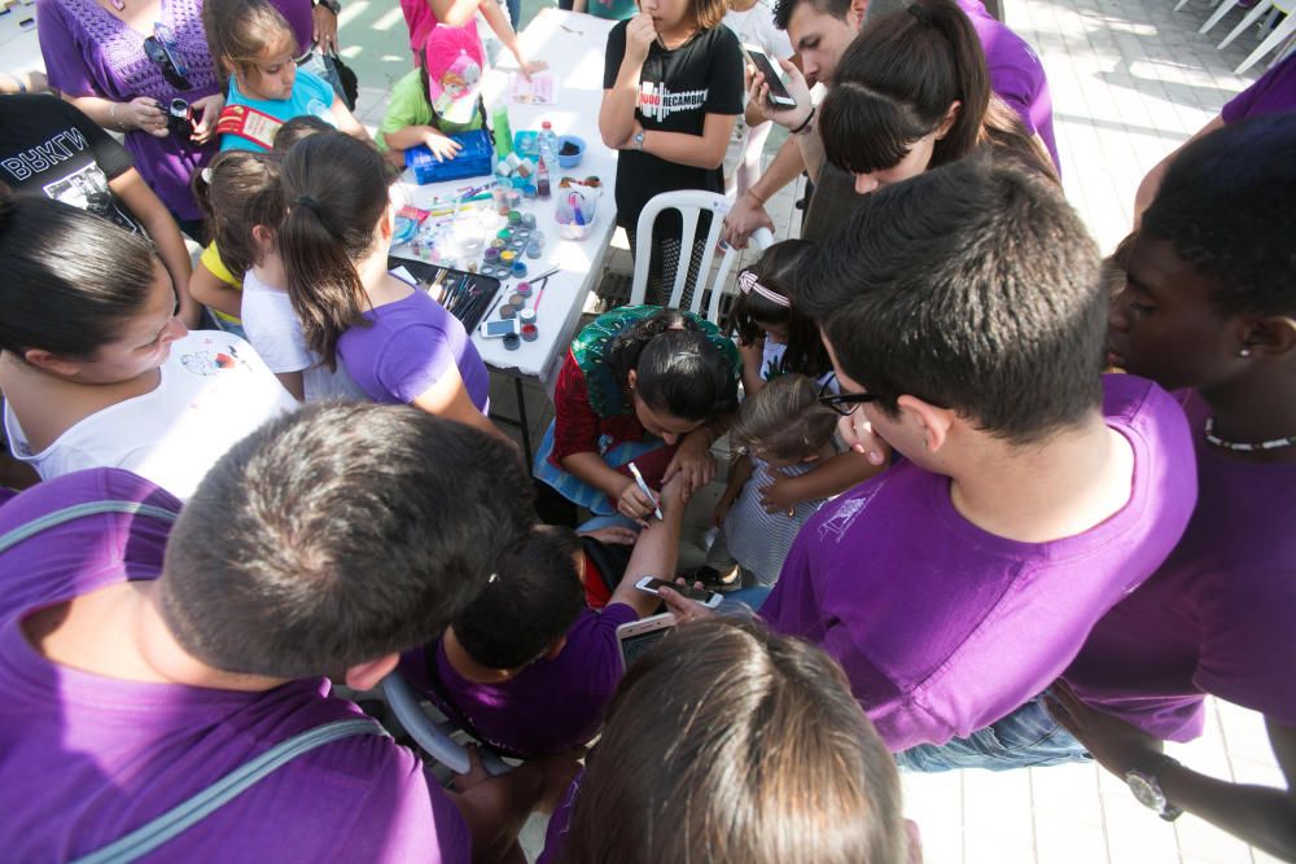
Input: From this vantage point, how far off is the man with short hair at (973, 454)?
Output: ~71 cm
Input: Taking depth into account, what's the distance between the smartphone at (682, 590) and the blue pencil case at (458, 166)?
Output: ~127 cm
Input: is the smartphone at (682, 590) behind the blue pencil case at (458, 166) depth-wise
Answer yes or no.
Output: No
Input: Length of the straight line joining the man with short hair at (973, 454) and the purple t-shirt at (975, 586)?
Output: ~13 cm
